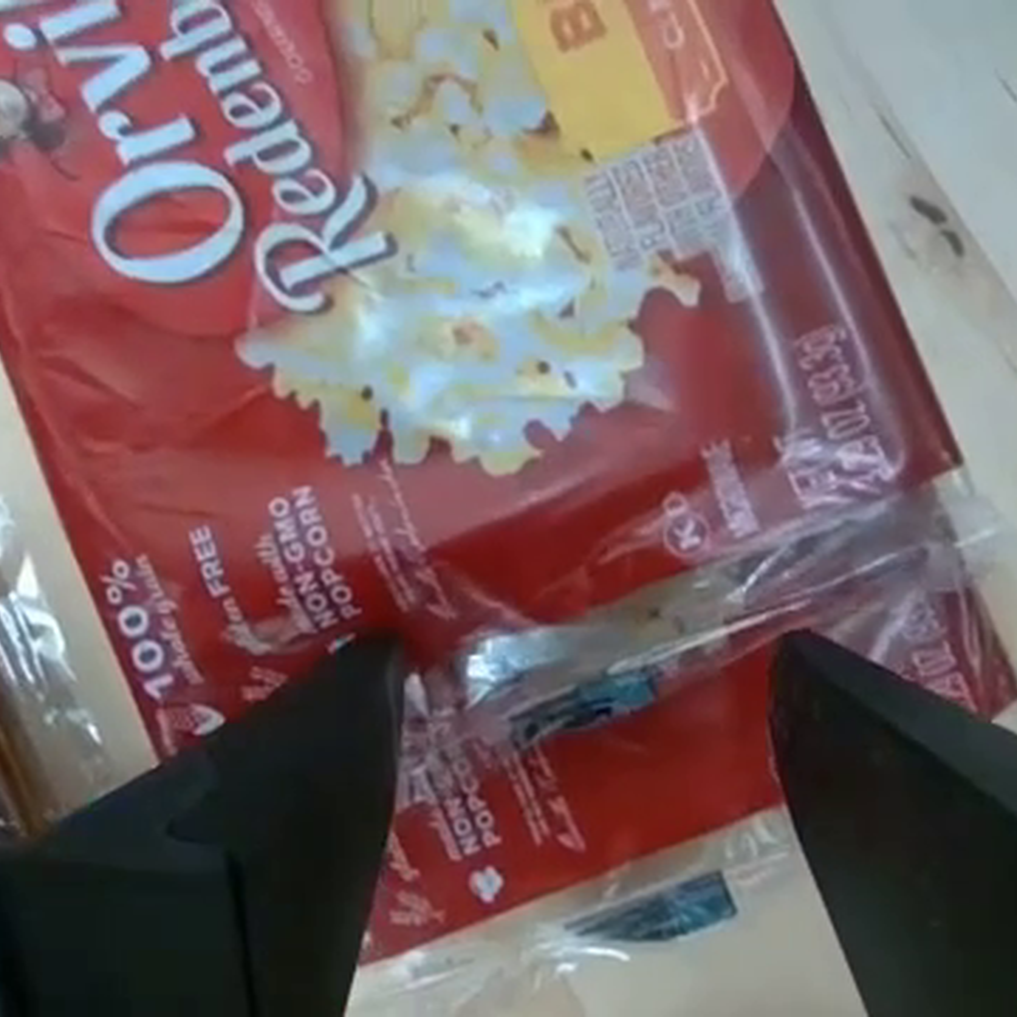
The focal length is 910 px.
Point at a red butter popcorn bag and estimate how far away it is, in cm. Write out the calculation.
Pixel: (442, 309)
Edge pixels: (15, 385), (808, 102)
Span in the image = √((808 − 15)² + (385 − 102)²) = 842 px
True span ≈ 9.4 cm
Depth = focal length × true span ÷ span in the image = 910 × 9.4 ÷ 842 = 10.2 cm
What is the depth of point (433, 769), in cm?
10.6
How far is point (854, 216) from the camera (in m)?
0.100
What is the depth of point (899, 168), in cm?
13.0
